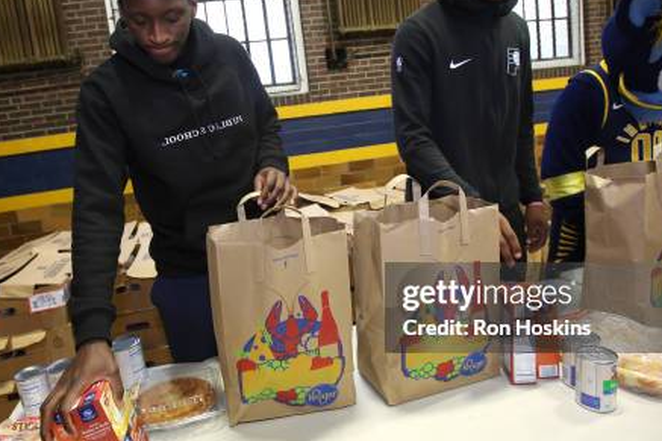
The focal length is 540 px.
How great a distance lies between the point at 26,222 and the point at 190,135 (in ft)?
11.7

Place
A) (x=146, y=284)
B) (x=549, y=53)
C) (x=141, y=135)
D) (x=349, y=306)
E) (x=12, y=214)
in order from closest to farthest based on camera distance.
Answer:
(x=349, y=306)
(x=141, y=135)
(x=146, y=284)
(x=12, y=214)
(x=549, y=53)

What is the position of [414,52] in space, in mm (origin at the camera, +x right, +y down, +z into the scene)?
(227, -461, 1475)

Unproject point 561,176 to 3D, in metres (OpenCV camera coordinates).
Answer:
(0.66, -0.13, 1.58)

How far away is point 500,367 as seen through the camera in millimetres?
1106

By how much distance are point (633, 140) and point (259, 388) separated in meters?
1.24

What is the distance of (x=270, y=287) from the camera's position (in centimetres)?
92

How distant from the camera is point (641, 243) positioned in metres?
1.10

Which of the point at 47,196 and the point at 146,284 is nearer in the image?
the point at 146,284

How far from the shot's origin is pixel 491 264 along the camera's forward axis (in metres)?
1.01

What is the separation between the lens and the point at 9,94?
13.0 ft

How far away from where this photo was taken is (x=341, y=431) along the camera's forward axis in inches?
37.8

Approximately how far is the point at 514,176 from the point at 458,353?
2.69 feet

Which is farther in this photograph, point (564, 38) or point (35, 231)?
point (564, 38)

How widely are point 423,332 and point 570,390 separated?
0.31m

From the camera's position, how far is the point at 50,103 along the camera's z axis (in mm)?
4077

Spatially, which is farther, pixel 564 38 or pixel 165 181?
pixel 564 38

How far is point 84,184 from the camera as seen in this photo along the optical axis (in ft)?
3.52

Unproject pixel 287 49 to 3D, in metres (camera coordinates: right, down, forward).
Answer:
(-0.40, -1.54, 4.76)

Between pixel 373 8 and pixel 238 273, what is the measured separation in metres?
4.20

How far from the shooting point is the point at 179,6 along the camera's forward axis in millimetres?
1089

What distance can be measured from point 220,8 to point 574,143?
387 cm

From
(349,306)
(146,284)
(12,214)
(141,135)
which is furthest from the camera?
(12,214)
